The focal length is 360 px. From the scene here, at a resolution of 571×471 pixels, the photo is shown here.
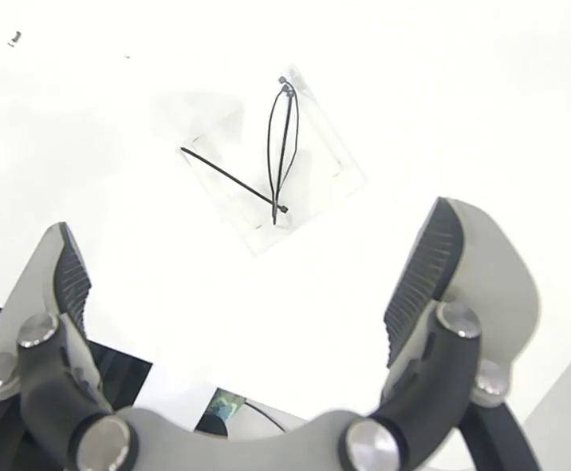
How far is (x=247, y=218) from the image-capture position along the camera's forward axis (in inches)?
11.02

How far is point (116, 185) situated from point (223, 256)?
0.101 meters

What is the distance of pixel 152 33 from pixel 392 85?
174 millimetres

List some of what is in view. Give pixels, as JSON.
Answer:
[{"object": "thin black plastic zip tie", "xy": [279, 147]}, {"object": "clear rectangular sheet", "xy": [337, 163]}]

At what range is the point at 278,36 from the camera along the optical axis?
23.3 cm

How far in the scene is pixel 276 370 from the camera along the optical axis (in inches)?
13.16

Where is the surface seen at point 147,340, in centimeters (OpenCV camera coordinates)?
(-12.2, 9.0, 31.0)

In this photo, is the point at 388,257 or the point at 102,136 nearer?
the point at 102,136

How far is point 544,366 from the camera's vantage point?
1.181 feet

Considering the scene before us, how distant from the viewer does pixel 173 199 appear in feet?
0.876

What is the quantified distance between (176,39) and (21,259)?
0.703 feet

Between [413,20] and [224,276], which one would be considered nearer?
[413,20]

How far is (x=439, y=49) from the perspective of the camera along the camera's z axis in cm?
25.0

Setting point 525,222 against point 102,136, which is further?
point 525,222

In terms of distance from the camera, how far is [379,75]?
0.251 metres

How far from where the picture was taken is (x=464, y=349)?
0.079m

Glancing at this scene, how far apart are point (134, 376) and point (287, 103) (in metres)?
0.635

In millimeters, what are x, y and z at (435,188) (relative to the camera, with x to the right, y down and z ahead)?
(113, -39, 288)
